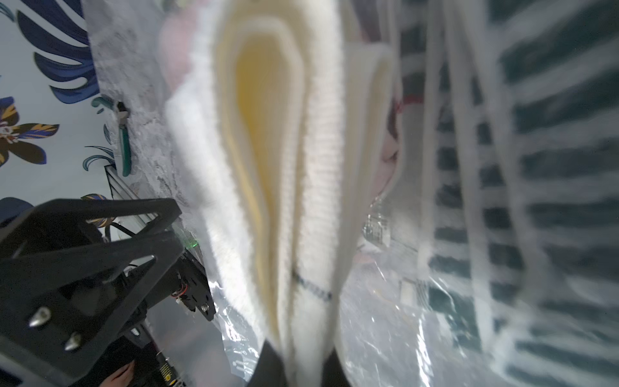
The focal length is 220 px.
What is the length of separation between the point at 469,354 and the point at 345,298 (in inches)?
3.02

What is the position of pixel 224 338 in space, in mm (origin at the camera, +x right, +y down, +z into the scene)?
(-115, 209, 329)

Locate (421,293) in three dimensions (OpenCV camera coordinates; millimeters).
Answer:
(73, 58, 130)

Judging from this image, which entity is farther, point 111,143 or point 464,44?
point 111,143

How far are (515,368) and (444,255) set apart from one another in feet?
0.195

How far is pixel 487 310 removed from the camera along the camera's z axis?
109mm

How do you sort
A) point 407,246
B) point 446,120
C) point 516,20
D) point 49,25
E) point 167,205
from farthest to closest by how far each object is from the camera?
point 49,25
point 167,205
point 407,246
point 446,120
point 516,20

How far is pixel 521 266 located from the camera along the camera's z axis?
9.4 centimetres

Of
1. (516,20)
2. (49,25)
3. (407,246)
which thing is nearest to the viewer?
(516,20)

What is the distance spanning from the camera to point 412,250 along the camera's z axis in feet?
0.412

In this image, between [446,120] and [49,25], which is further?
[49,25]

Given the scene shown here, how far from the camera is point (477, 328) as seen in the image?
0.115 meters

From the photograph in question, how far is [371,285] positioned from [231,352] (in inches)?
11.15

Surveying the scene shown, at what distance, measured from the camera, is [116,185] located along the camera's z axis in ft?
1.559

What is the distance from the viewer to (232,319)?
29.3 cm

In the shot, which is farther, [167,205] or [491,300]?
[167,205]

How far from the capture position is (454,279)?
11.5 cm

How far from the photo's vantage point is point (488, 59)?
0.264 ft

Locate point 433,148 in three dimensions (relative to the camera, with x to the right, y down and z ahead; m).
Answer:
(0.062, -0.018, 0.101)

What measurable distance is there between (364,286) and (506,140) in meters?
0.114

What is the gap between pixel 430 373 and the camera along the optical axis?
5.62 inches

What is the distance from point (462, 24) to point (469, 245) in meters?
0.089
